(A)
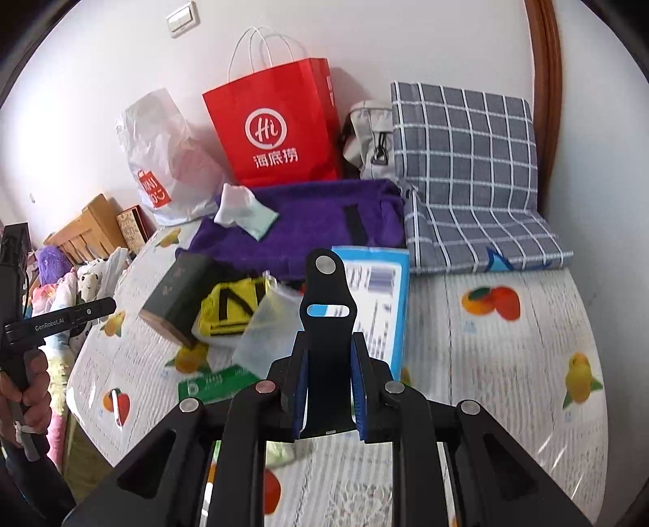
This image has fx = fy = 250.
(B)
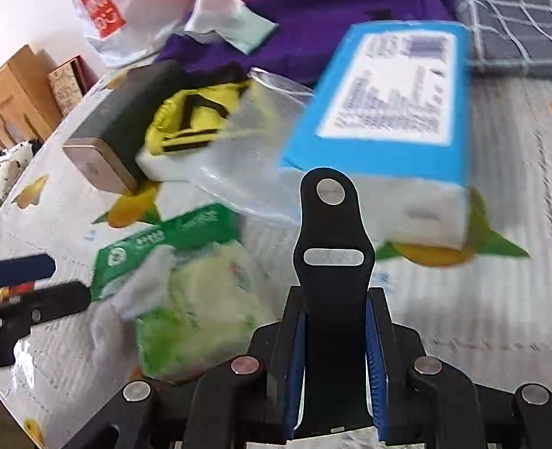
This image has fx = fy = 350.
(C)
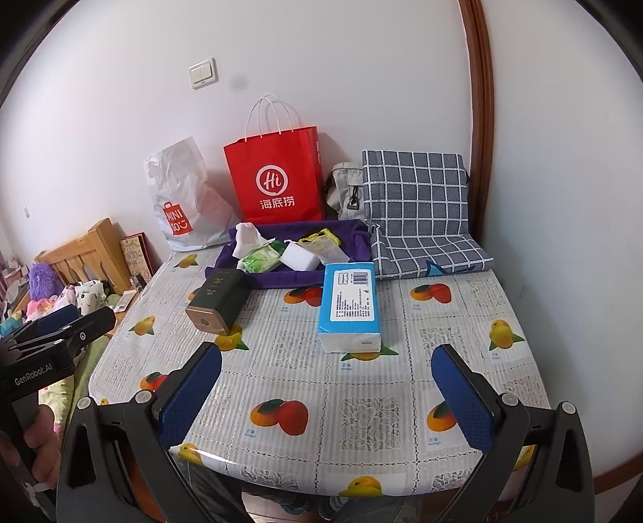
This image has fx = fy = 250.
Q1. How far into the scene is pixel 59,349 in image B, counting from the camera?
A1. around 22.7 cm

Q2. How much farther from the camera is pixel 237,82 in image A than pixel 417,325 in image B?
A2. 17.8 cm

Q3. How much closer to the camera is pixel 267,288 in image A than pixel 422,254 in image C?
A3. 22.7 cm

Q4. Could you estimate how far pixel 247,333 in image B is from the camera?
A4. around 15.9 cm

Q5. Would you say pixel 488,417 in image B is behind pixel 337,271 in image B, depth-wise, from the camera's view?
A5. no

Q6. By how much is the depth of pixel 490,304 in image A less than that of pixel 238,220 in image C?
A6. 44.1 cm

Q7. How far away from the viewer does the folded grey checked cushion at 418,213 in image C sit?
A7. around 55.4 cm

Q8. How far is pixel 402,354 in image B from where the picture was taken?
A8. around 7.9 cm

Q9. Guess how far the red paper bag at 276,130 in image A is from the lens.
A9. around 40.3 cm

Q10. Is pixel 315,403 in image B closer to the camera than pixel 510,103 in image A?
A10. yes

